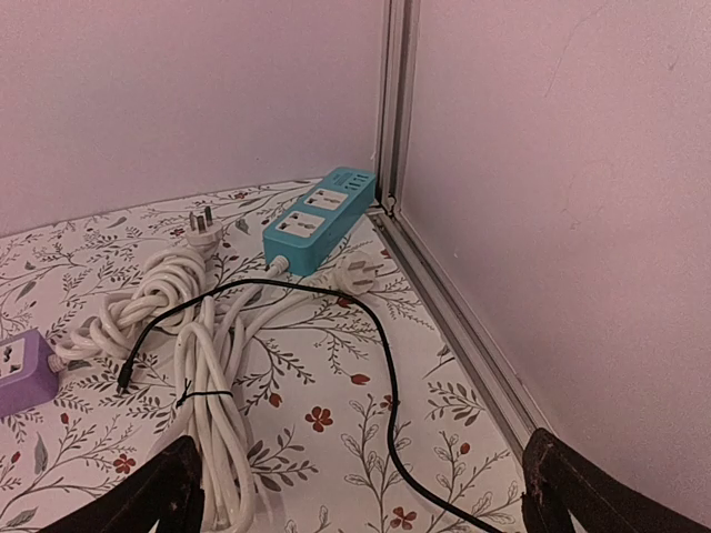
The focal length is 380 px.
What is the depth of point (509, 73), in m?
0.245
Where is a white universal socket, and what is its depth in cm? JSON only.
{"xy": [324, 199], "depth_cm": 36.6}
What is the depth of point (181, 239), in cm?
35.7
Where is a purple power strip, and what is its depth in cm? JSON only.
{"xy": [40, 389], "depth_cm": 19.1}
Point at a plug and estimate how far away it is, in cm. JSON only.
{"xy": [203, 235], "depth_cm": 32.6}
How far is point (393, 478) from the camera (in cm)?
18.9
